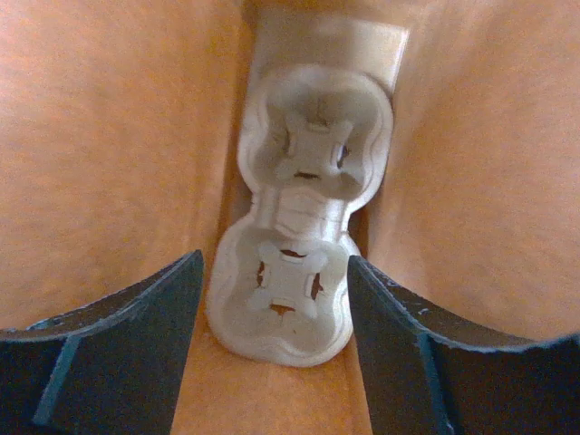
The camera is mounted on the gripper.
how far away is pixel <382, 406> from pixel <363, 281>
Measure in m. About 0.039m.
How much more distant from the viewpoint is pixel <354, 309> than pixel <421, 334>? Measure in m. About 0.065m.
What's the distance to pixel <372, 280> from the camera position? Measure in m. About 0.112m.
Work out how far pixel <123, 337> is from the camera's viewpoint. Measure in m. About 0.079m.
